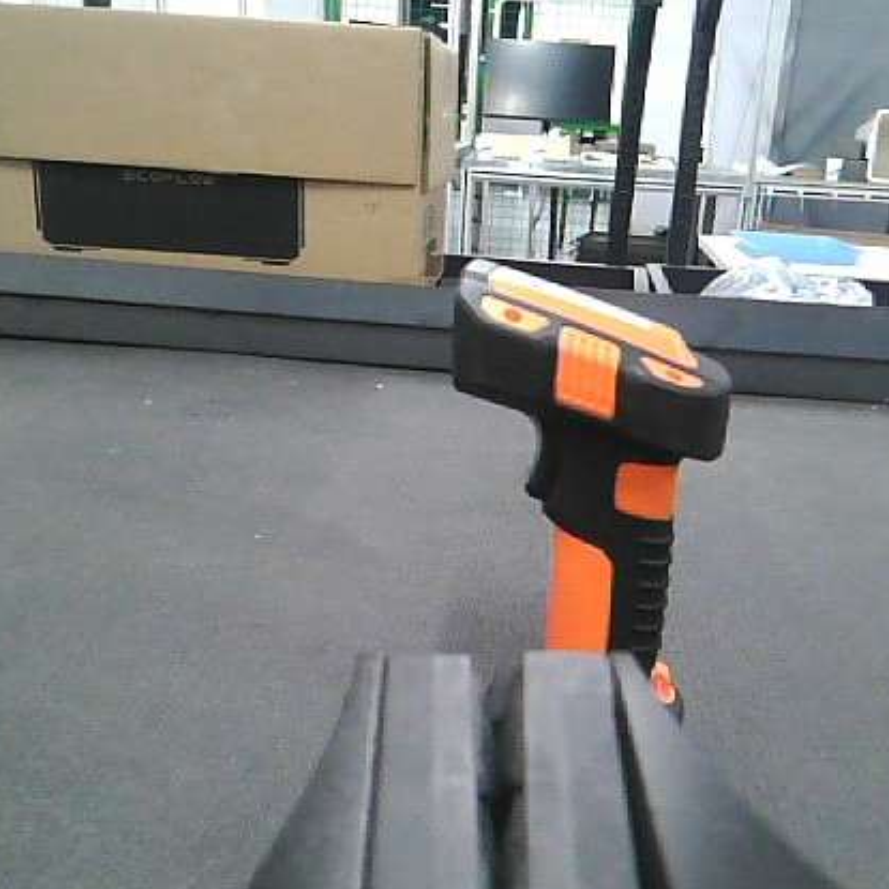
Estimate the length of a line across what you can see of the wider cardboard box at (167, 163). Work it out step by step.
Actual size ≈ 21.7 cm
Endpoints: (161, 261), (178, 16)
Apparent size = √((178 - 161)² + (261 - 16)²) = 246 px
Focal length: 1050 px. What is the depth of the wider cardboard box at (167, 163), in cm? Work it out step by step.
Distance from the camera = focal length × actual size / apparent size = 1050 × 21.7 / 246 = 92.6 cm
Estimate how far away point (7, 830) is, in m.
0.346
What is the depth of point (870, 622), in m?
0.536
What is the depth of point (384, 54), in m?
0.932
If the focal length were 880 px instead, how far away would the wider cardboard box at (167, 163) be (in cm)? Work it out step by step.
Distance from the camera = focal length × actual size / apparent size = 880 × 21.7 / 246 = 77.6 cm
